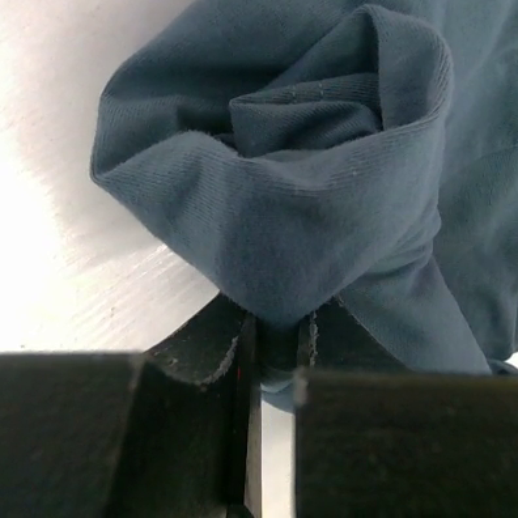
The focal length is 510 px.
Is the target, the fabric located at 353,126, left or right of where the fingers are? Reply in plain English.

The fabric located at 353,126 is positioned to the gripper's right.

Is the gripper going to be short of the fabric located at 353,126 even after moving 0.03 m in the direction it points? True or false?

False.

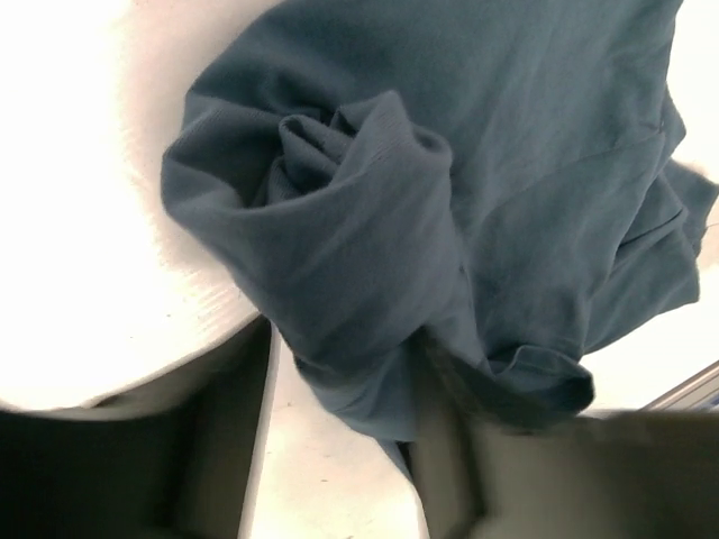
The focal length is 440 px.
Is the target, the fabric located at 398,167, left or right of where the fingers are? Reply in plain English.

The fabric located at 398,167 is positioned to the gripper's right.

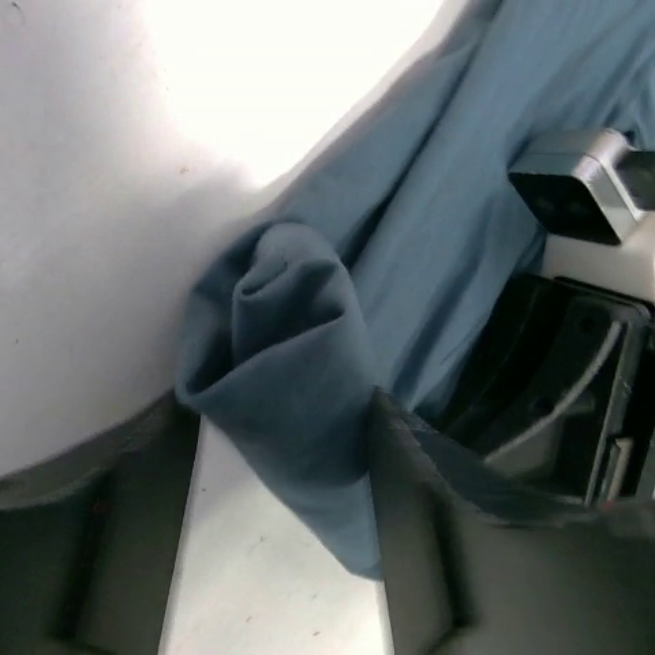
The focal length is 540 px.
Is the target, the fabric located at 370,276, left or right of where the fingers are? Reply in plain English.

The fabric located at 370,276 is positioned to the gripper's right.

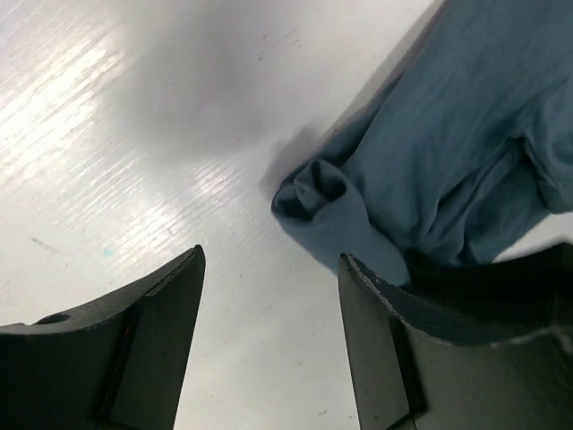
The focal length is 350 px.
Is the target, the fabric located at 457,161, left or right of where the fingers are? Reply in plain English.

The fabric located at 457,161 is positioned to the gripper's right.

